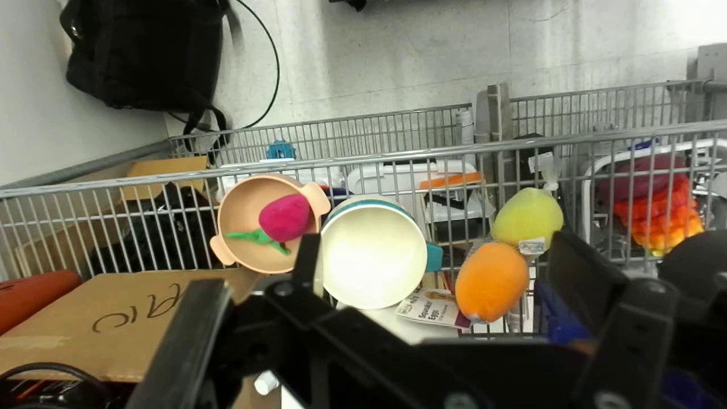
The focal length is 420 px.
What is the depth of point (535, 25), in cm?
107.1
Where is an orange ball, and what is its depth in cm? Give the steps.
Pixel: (493, 279)
Edge pixels: (461, 311), (519, 252)
Size in pixels = √((519 - 461)² + (311 - 252)²) = 83 px
Physical size ≈ 8.1 cm
Depth = focal length · physical size / size in pixels = 420 · 8.1 / 83 = 41.0 cm
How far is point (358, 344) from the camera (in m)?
0.088
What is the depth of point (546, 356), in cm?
9.3
